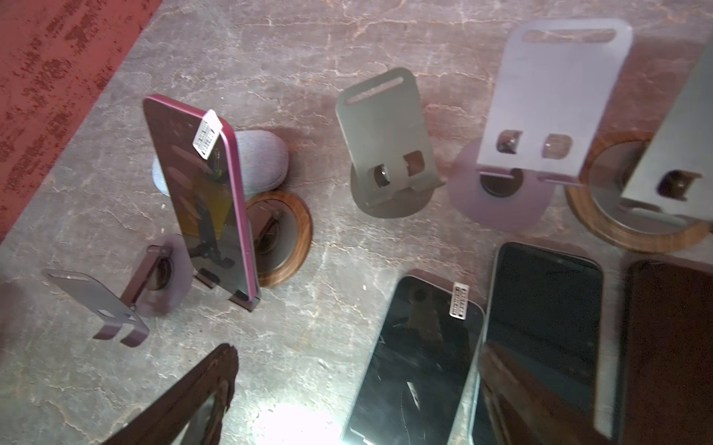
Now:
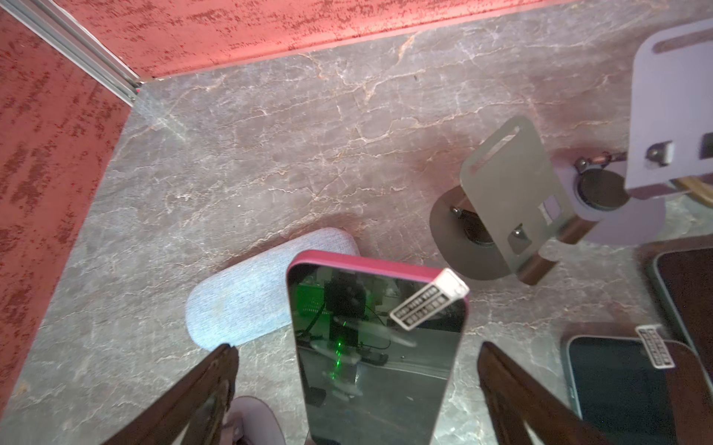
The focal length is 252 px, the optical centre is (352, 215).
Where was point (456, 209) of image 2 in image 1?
hidden
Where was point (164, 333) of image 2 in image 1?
[143, 175]
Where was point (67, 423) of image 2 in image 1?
[71, 211]
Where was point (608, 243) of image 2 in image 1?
[480, 222]
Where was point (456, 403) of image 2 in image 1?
[309, 290]
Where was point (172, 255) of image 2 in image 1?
hidden
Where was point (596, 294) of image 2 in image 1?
[446, 256]
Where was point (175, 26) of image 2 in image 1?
out of view
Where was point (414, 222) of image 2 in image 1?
[342, 154]
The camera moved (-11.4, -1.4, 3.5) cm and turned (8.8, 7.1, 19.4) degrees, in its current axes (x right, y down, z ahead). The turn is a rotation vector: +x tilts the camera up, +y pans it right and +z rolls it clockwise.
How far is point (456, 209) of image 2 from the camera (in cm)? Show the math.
Same point in image 1: hidden, so can't triangulate
Estimated depth: about 22.2 cm
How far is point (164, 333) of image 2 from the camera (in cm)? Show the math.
Same point in image 1: (143, 175)
Lens distortion: small, but non-square pixels can throw off triangulation
Estimated depth: about 25.2 cm
